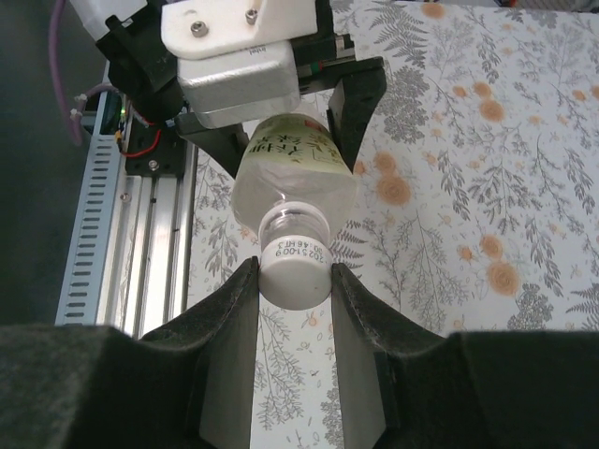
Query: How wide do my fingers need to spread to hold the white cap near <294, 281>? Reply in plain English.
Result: Around 0.027 metres, I'd say.
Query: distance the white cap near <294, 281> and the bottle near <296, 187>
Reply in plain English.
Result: Around 0.051 metres, point to point.
